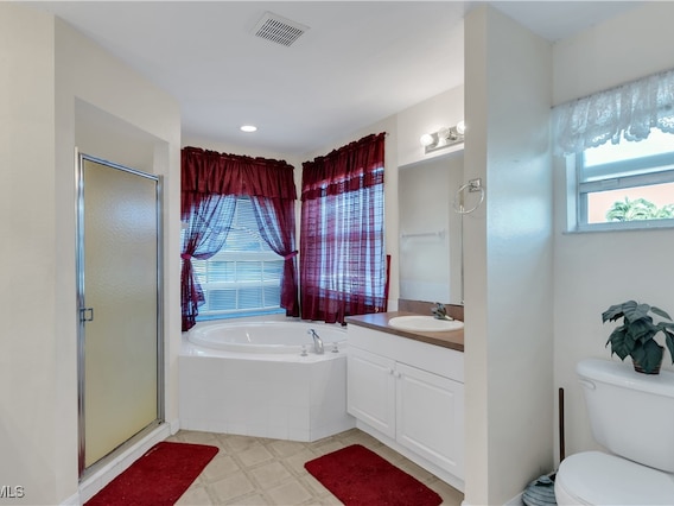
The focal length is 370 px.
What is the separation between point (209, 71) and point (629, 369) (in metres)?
2.68

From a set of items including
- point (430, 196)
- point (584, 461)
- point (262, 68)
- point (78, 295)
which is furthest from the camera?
point (430, 196)

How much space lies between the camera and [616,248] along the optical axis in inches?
70.8

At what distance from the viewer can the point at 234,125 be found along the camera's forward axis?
3.15m

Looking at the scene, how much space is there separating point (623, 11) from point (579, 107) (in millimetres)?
427

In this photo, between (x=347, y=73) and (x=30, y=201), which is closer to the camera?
(x=30, y=201)

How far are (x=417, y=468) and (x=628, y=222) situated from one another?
1.72 m

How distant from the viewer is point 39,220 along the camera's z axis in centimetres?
163

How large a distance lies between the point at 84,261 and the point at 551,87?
267 cm

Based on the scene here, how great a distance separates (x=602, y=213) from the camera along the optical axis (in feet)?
6.27

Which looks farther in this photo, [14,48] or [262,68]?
[262,68]

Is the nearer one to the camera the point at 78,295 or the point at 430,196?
the point at 78,295

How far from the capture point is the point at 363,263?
323 cm

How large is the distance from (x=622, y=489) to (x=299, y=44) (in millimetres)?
2372

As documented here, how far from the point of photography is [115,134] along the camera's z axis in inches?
92.0

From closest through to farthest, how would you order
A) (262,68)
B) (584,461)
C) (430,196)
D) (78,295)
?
(584,461)
(78,295)
(262,68)
(430,196)

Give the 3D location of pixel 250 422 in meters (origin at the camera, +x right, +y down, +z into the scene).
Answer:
(-0.60, 1.18, 2.55)

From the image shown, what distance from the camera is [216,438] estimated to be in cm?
250

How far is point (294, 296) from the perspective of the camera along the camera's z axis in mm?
4019

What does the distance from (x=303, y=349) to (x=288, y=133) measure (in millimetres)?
1955

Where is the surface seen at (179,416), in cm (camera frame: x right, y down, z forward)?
(-114, 118, 262)

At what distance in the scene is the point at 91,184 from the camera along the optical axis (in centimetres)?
200

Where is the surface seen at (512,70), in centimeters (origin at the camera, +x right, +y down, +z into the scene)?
(84, -88, 181)
